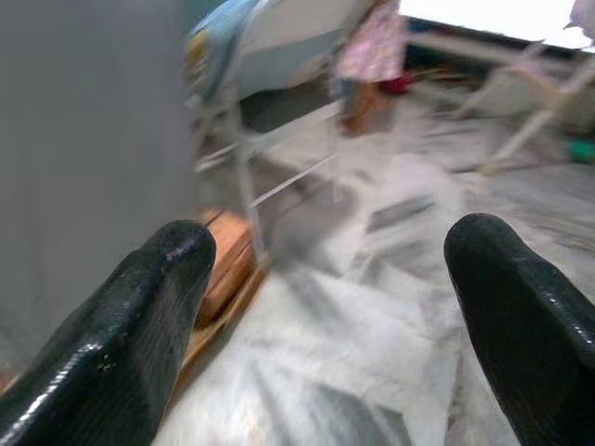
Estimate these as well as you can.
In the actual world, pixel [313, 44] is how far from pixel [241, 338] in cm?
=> Looks like 75.5 centimeters.
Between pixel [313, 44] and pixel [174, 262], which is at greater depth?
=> Pixel [313, 44] sits farther back.
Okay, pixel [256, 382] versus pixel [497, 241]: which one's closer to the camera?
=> Pixel [497, 241] is closer to the camera.
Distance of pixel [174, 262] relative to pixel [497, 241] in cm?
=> I'd say 7.1 centimeters.
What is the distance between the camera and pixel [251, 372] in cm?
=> About 86.9 centimeters from the camera.
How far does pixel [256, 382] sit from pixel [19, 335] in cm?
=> Just about 51.4 centimeters.
